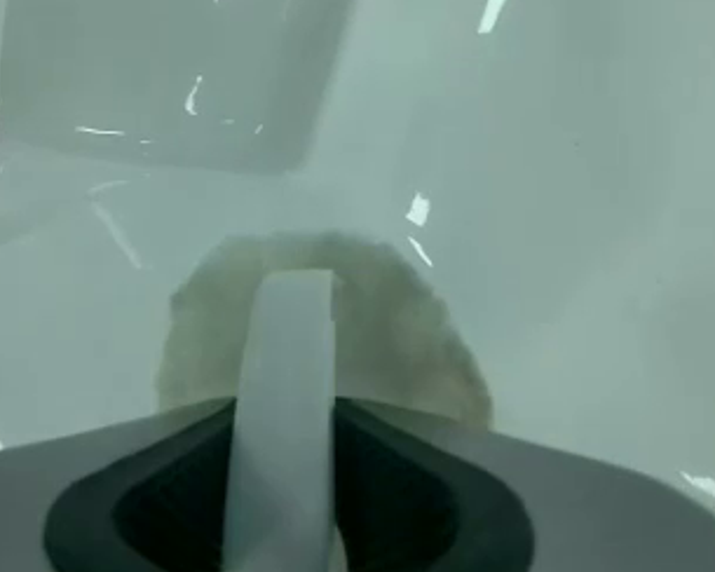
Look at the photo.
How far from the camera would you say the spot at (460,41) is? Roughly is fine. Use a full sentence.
The spot at (460,41) is at a depth of 26 cm.
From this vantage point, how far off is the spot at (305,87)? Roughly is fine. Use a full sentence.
From the look of it, the spot at (305,87) is 40 cm from the camera.
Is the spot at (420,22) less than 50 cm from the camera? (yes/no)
Yes
